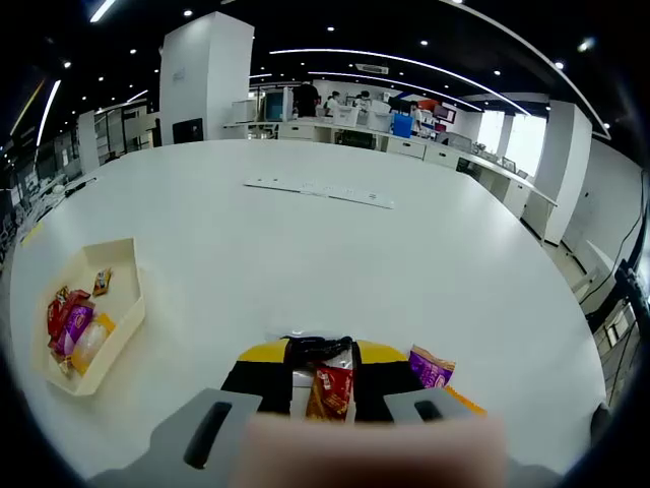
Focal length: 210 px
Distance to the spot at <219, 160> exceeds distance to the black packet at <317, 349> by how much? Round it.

45 centimetres.

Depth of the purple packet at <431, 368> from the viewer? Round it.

13 centimetres.

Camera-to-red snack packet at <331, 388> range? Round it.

12 centimetres.

